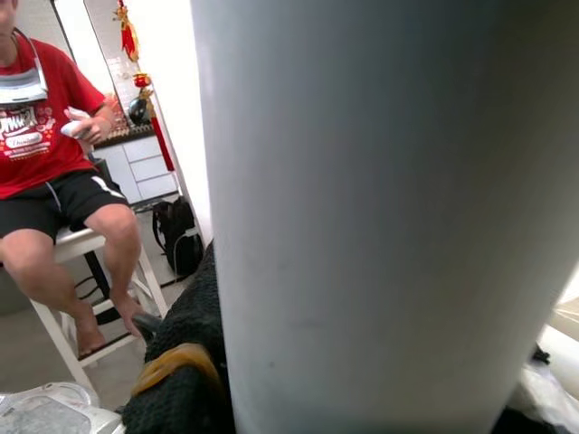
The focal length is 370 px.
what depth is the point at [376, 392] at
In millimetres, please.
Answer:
61 mm
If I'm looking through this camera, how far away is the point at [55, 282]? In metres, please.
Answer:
0.950 m
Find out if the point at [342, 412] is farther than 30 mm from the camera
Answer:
yes
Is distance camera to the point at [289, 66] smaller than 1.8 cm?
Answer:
no
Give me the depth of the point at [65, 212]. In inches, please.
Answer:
38.5 in
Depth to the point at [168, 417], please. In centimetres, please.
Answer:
6.0 cm
